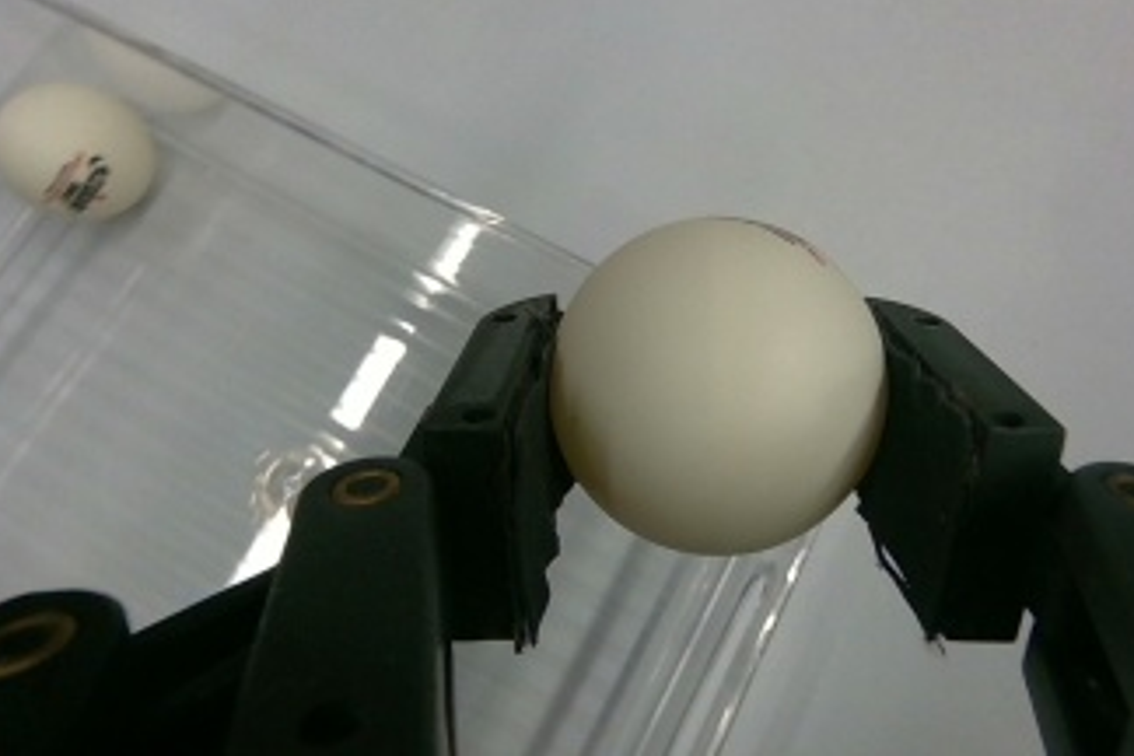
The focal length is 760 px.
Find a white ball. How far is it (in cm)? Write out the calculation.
Location: (71, 152)
Edges: (52, 209), (92, 90)
Size in the image = sqrt((92 - 52)^2 + (209 - 90)^2) = 126 px
Actual size: about 3.7 cm
Depth = focal length * actual size / size in the image = 760 * 3.7 / 126 = 22.3 cm
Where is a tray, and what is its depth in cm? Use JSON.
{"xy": [155, 358], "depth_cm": 23.8}
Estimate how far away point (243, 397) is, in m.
0.236
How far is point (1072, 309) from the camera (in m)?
0.251
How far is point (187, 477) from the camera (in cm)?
23.0
